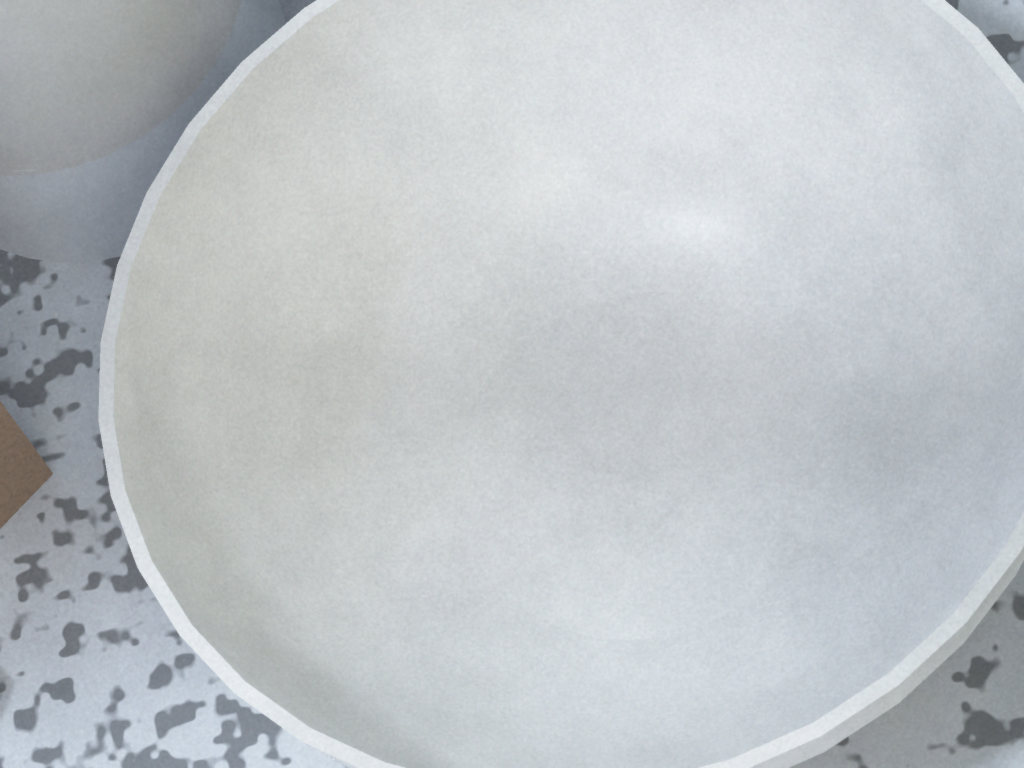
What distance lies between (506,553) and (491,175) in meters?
0.082

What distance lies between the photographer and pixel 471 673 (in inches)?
32.21

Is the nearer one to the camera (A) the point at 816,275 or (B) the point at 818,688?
(B) the point at 818,688

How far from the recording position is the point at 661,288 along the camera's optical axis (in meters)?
0.853

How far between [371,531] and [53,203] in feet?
0.331

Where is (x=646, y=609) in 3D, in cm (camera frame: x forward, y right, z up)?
(82.3, 2.7, -4.5)

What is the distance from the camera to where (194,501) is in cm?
81.3

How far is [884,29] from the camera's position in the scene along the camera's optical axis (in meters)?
0.816

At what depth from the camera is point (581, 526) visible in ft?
2.735

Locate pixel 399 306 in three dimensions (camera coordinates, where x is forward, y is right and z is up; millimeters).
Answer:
(855, -23, 16)

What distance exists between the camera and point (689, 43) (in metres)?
0.843

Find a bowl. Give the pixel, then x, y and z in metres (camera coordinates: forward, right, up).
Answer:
(580, 375), at (0.849, 0.014, 0.002)

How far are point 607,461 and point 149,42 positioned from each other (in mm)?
127

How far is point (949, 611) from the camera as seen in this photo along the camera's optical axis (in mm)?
777

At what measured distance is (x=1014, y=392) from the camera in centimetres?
80.0

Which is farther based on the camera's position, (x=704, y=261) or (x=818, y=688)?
(x=704, y=261)

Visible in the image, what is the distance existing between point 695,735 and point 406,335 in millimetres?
114
